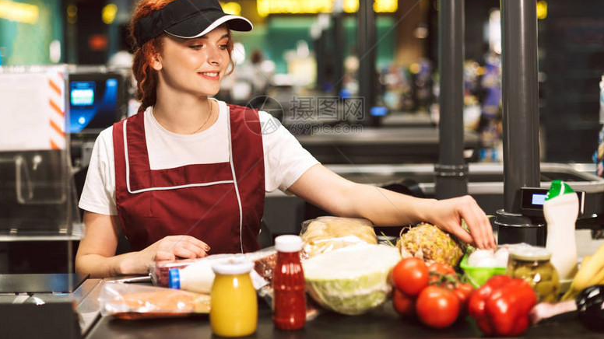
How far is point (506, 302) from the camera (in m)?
1.184
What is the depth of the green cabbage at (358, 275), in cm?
128.7
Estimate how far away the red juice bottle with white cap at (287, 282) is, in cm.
123.6
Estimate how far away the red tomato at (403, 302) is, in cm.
128.0
